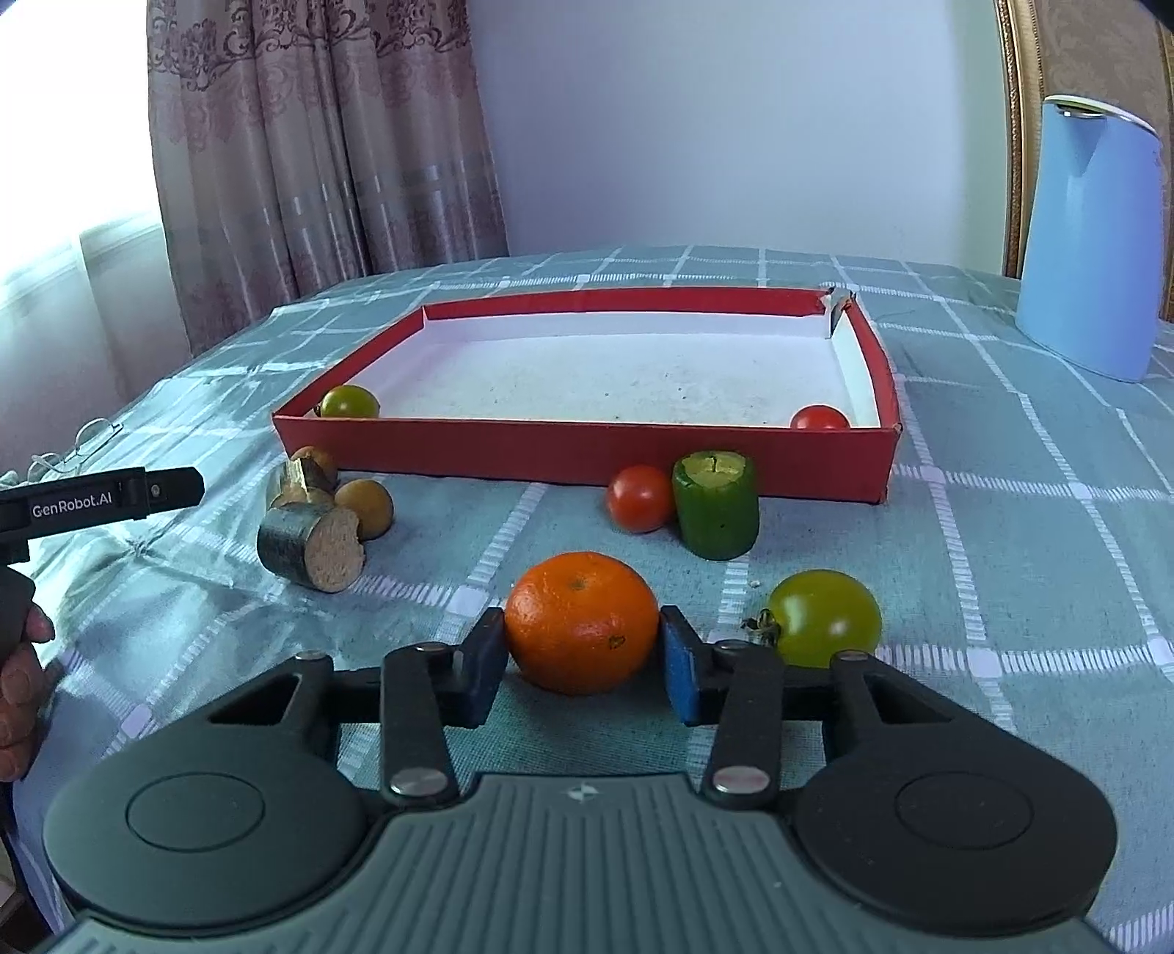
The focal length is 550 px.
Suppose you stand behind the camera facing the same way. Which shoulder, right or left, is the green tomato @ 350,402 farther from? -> Right.
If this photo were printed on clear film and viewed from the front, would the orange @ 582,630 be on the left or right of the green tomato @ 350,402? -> Right.
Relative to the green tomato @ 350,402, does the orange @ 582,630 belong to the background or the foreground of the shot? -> The foreground.
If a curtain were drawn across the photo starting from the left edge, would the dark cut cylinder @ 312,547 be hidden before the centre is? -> Yes.
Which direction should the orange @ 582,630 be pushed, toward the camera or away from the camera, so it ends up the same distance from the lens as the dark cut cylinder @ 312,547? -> Away from the camera.
